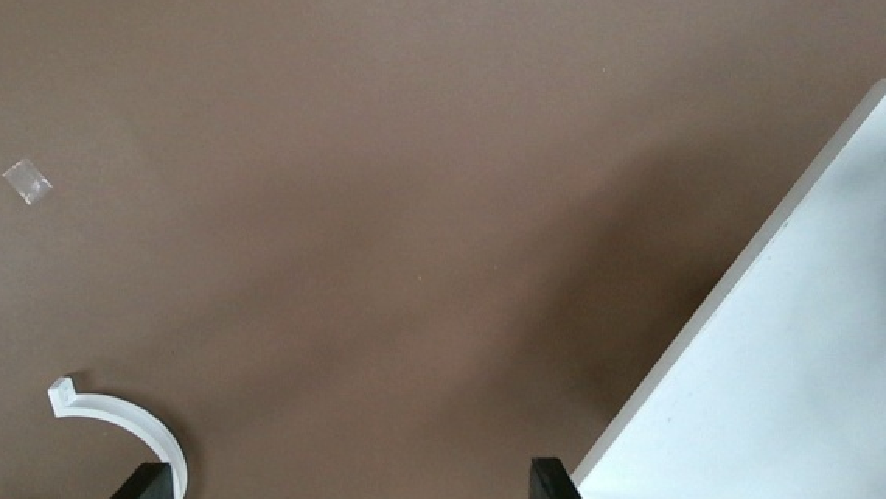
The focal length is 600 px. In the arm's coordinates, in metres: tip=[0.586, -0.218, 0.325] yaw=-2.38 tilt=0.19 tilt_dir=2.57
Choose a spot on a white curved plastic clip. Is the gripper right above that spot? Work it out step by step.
White curved plastic clip: at (72, 403)
Where the gripper would land: (360, 211)
Error right in the picture ≈ -0.246 m
Error up in the picture ≈ -0.152 m
Picture right, in the arm's axes = (cos(yaw), sin(yaw)) = (cos(-2.38), sin(-2.38)) = (-0.724, -0.690)
Picture up, in the arm's axes = (-sin(yaw), cos(yaw)) = (0.690, -0.724)
Move = error right × picture right + error up × picture up = -0.246 × (-0.724, -0.690) + (-0.152) × (0.690, -0.724) = (0.073, 0.280) m
Goal = tip + move = (0.586, -0.218) + (0.073, 0.280) = (0.659, 0.062) m
Length of the move = √(0.073² + 0.280²) = 0.289 m
Lined up (within 0.02 m)? 0.289 ≥ 0.02, so no
